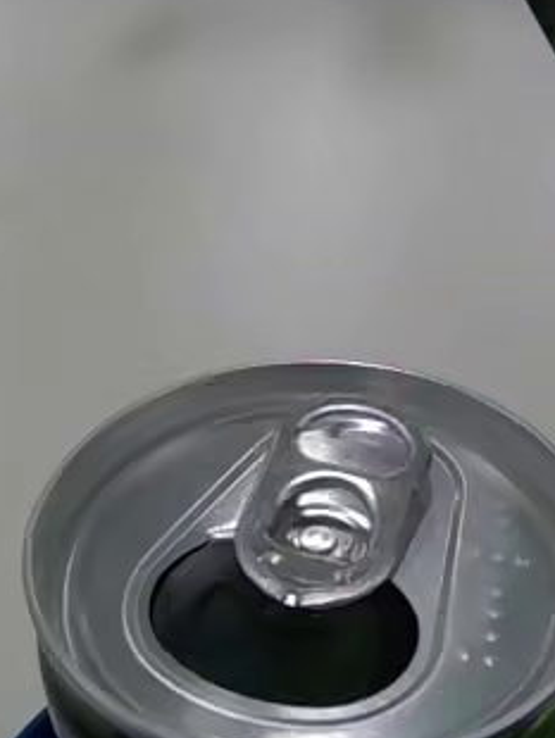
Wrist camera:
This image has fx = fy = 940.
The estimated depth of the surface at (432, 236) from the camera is 13.8in.
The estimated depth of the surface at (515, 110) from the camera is 18.0in.
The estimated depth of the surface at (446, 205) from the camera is 14.6in.
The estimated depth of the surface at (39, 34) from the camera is 21.5in.
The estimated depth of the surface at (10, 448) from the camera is 9.9in.
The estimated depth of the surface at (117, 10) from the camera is 23.2in.
